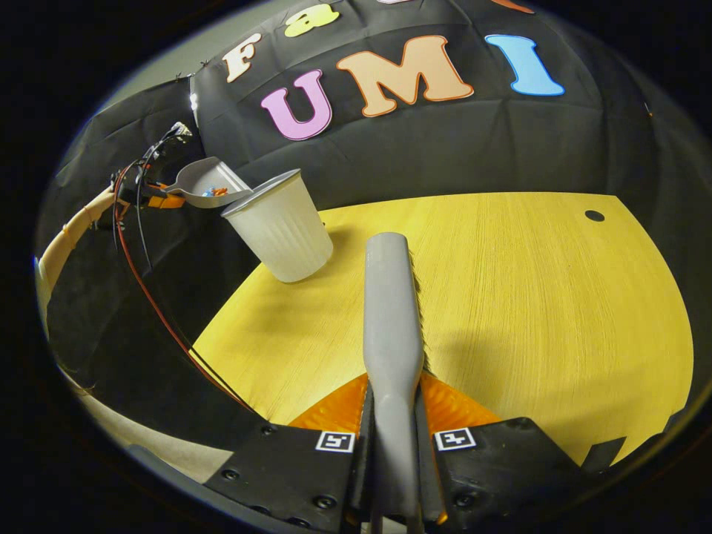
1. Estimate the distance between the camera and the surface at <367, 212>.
76.8 cm
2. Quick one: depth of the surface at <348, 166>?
74.2 cm
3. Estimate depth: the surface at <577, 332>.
20.5 cm
